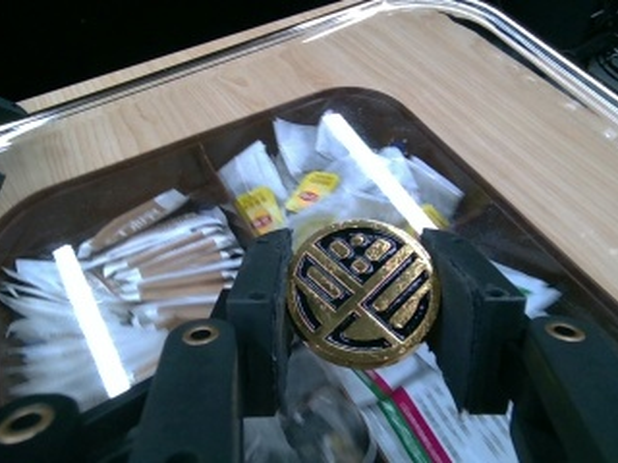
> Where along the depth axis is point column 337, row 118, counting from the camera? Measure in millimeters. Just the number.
288
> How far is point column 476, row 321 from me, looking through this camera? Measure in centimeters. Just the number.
7.0
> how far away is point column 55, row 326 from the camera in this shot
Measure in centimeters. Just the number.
19.7
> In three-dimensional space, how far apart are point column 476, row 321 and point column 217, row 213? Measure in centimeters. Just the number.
19.9
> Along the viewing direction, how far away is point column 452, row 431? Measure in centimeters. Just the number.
16.8
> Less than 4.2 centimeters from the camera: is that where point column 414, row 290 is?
nope
